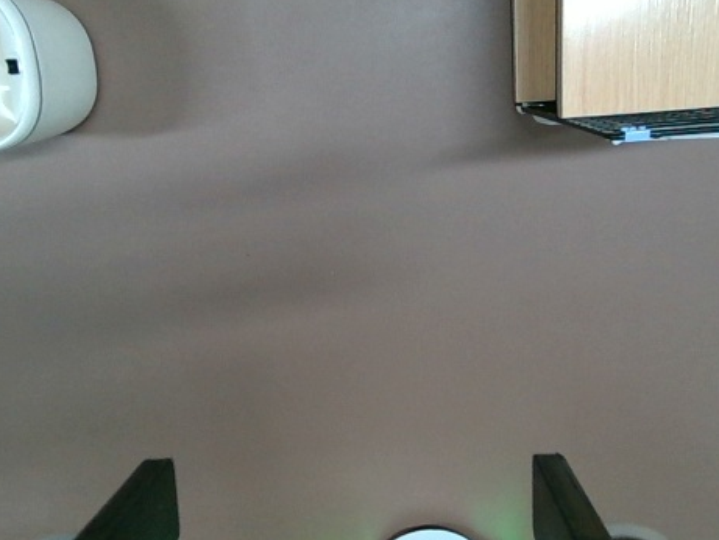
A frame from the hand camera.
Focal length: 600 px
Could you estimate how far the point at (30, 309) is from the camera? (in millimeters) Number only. 668
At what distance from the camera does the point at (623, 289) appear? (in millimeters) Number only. 643
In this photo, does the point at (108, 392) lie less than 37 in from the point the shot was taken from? Yes.
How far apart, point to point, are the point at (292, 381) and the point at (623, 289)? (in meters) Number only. 0.381
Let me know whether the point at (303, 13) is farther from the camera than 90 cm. No.
